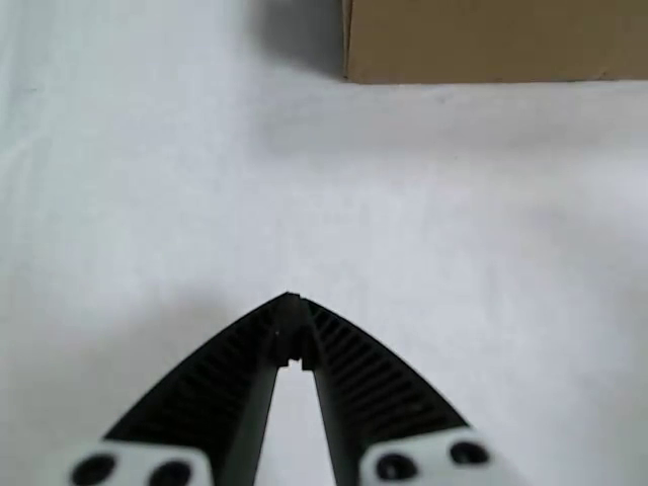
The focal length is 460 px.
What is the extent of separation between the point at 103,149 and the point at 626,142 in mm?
220

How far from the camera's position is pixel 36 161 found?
190mm

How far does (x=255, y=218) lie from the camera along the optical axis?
0.593 ft

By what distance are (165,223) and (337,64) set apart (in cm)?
10.5

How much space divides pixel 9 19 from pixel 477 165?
23.2 cm

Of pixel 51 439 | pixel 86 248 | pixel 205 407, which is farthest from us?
pixel 86 248

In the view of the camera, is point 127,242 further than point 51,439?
Yes

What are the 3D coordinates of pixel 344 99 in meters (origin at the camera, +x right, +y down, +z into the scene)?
(0.009, -0.063, 0.201)

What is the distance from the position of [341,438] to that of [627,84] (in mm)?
205

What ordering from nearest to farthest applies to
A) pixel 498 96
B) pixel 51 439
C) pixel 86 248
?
pixel 51 439 < pixel 86 248 < pixel 498 96

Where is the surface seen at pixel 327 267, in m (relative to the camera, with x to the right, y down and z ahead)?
(0.001, 0.010, 0.173)

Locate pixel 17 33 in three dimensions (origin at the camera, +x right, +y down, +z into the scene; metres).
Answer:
(-0.147, -0.100, 0.217)

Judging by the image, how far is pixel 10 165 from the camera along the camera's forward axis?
7.47 inches

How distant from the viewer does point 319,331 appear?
0.12m

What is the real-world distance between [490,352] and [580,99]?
122mm

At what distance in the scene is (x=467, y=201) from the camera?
0.18 metres

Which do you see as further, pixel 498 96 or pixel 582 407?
pixel 498 96

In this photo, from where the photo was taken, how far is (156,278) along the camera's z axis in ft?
0.56

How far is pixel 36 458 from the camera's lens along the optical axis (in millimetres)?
149

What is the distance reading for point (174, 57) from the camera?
211 millimetres

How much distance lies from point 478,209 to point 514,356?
58mm

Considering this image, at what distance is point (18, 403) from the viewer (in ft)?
0.51

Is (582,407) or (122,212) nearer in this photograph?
(582,407)
